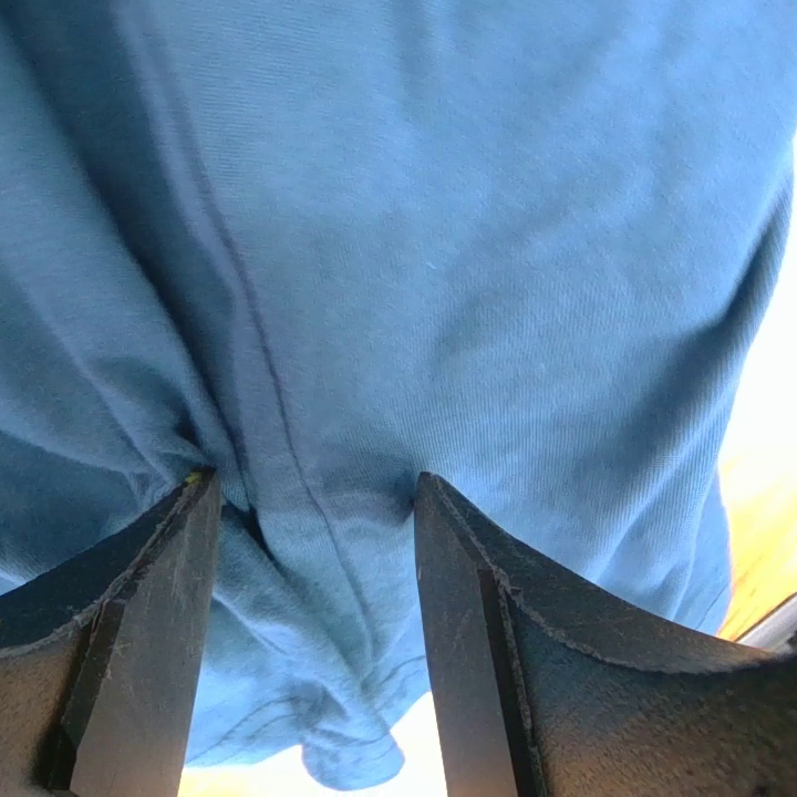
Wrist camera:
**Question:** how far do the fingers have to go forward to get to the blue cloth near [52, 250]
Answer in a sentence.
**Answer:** Along where the gripper points, the separation between its tips and the blue cloth is 8 mm.

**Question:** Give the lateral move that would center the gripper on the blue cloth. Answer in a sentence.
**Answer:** Relative to the jaws, the side-to-side position of the blue cloth is 41 mm left.

